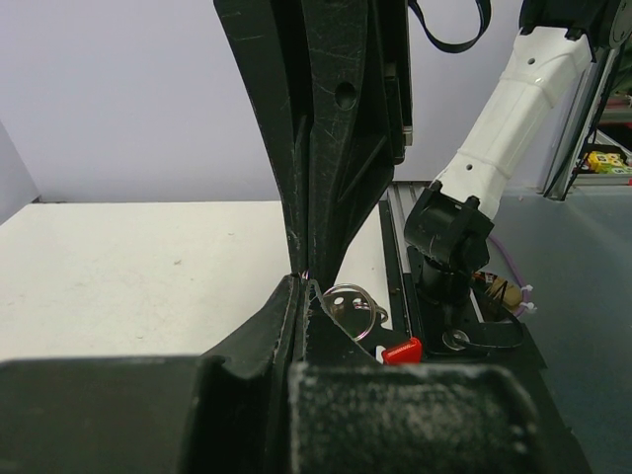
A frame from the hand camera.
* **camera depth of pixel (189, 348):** 46.6 centimetres.
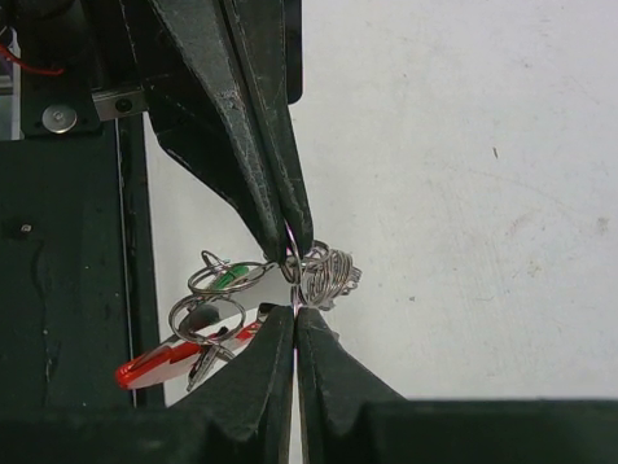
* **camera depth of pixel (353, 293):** 45.2 centimetres.
